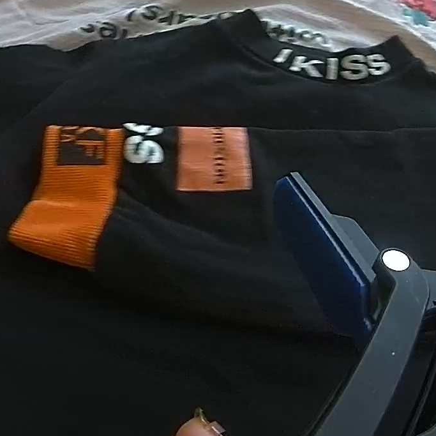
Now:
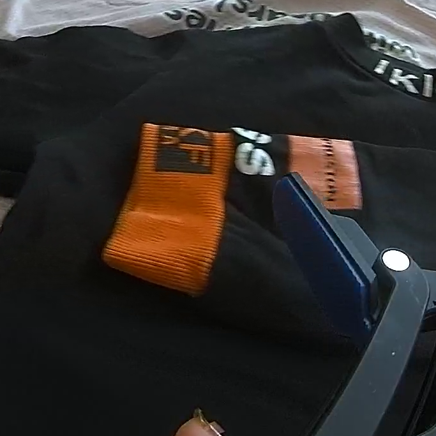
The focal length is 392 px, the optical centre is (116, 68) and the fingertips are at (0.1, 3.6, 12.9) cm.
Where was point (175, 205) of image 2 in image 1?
[72, 193]
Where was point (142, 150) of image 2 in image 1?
[45, 149]
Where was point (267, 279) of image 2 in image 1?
[146, 252]
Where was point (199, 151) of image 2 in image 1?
[94, 146]
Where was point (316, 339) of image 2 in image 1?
[200, 309]
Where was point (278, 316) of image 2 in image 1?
[159, 286]
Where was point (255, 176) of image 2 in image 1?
[142, 164]
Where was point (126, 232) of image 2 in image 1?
[28, 217]
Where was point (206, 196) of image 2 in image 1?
[99, 184]
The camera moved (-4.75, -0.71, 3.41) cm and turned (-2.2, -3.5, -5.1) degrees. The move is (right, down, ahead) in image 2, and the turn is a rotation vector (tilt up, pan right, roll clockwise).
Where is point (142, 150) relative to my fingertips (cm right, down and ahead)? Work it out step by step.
Match in image 1: (45, 149)
Lens distortion: small
Corrected for the turn = (45, 149) rotated by (2.2, 3.5, 5.1) degrees = (64, 127)
Disparity in x = 64 - 142 = -78 px
Pixels from centre = 64 - 116 = -52 px
Depth = (focal length * move right - pixels from centre * move ahead) / disparity = (392 * (-4.75) - (-52) * 3.41) / (-78) = (-1862 - (-177.32)) / (-78) = -1684.68 / (-78) = 21.6 cm
Right of the camera = (x - centre x) * depth / focal length = (142 - 116) * 21.6 / 392 = 1.4 cm
Down from the camera = (y - centre y) * depth / focal length = (150 - 68) * 21.6 / 392 = 4.5 cm
From the fingertips = (right, down, depth) - fingertips = (1.4, 4.5, 21.6) - (0.1, 3.6, 12.9) = (1.3, 0.9, 8.7) cm
Would the fingertips close on that exact spot? no
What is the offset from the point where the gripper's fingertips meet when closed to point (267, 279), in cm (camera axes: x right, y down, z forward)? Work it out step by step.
Match in image 1: (146, 252)
Lens distortion: too large to triangulate
Depth: about 14.0 cm
Right of the camera: about 6.4 cm
Down from the camera: about 9.0 cm
From the fingertips = (right, down, depth) - fingertips = (6.4, 9.0, 14.0) - (0.1, 3.6, 12.9) = (6.3, 5.4, 1.1) cm
Would the fingertips close on that exact spot? no
